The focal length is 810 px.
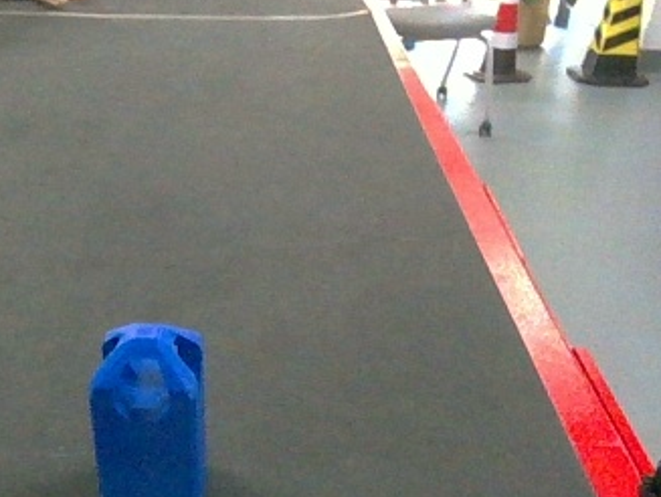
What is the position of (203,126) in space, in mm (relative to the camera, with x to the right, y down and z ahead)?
(-143, -136, 901)

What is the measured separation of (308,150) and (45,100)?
344 millimetres

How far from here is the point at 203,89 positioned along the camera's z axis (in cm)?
102.2

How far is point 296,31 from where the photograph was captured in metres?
1.32

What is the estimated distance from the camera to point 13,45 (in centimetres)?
117.8

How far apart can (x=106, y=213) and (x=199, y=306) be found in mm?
181

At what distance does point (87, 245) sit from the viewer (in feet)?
2.06

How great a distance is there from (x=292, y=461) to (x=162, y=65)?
2.662 ft

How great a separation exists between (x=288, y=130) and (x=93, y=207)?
0.907ft

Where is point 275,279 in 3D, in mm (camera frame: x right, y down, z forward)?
(-41, 24, 595)

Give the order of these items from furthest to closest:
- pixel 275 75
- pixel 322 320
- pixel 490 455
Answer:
pixel 275 75
pixel 322 320
pixel 490 455

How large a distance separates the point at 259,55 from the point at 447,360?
0.76 m

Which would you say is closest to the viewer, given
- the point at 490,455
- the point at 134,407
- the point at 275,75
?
the point at 134,407

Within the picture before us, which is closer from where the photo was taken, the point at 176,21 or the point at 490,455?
the point at 490,455

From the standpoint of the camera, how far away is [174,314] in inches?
21.22

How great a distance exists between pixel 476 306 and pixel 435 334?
0.173 ft

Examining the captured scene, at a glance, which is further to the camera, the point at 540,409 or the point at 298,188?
the point at 298,188

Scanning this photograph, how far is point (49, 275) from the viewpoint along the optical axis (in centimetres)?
57.8

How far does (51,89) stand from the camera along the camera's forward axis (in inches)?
39.16

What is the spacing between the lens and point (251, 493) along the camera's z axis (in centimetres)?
38.9

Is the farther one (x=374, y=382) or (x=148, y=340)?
(x=374, y=382)

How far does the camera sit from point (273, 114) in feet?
3.11

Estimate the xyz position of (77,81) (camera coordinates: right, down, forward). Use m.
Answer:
(-0.327, -0.216, 1.025)
